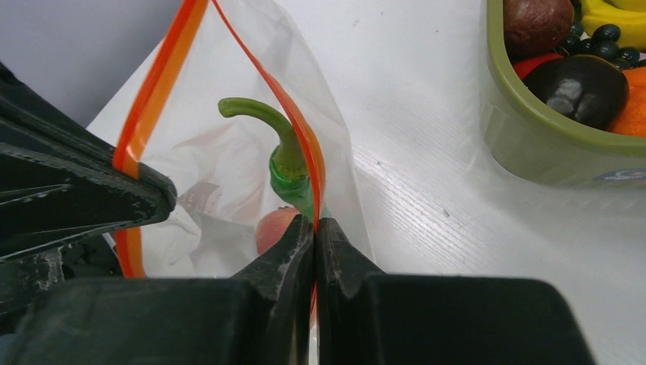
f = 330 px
How far off is the spot at (631,127) from whoever took this picture? Report lengths in m. A rough figure will do.

The camera is separated from the spot at (631,127) by 0.20m.

the camera and the spot at (436,155) less than 0.3m apart? (yes/no)

no

Quick one: depth of the spot at (372,25)? Report lengths in m. A rough figure will do.

Along the camera's viewing axis, the spot at (372,25) is 0.42m out.

